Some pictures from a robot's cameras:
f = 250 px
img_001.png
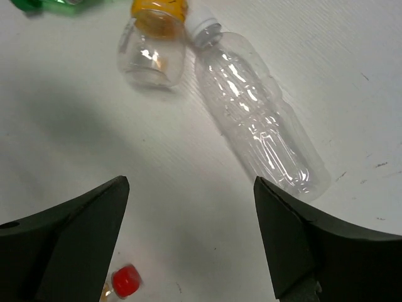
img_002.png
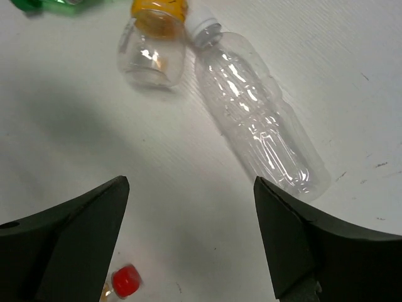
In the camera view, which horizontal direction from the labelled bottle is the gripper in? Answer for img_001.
left
